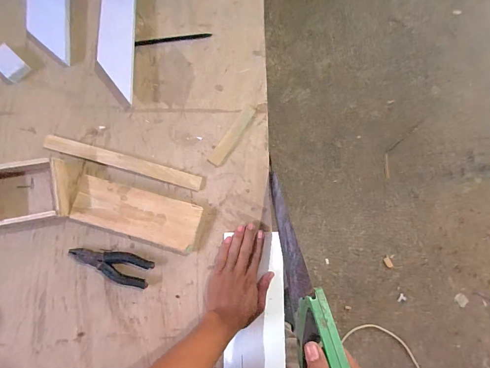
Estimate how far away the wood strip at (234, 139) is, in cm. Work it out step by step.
Edge pixels: (255, 107), (212, 164)
Actual span across the view ≈ 14.0 cm
Span in pixels = √((255 - 212)² + (164 - 107)²) = 71 px
Focal length ≈ 290 px
Distance from the camera = focal length × actual span / span in pixels = 290 × 14.0 / 71 = 57.2 cm
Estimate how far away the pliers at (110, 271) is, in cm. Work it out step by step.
Edge pixels: (69, 254), (146, 281)
Actual span across the view ≈ 14.6 cm
Span in pixels = √((146 - 69)² + (281 - 254)²) = 82 px
Distance from the camera = focal length × actual span / span in pixels = 290 × 14.6 / 82 = 51.6 cm
